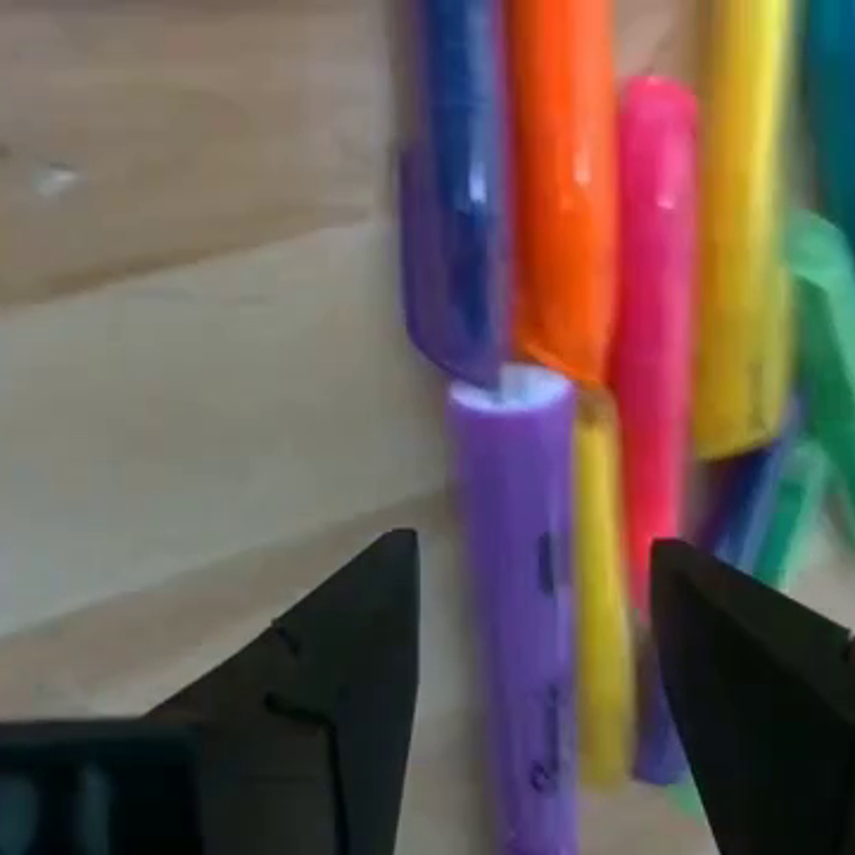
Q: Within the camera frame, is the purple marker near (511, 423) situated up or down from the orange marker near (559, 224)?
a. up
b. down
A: b. down
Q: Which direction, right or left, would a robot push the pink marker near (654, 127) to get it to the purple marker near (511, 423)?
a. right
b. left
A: b. left
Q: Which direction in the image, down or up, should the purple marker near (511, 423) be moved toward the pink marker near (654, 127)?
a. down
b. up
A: b. up
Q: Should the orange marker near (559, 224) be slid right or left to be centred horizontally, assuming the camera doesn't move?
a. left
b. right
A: a. left
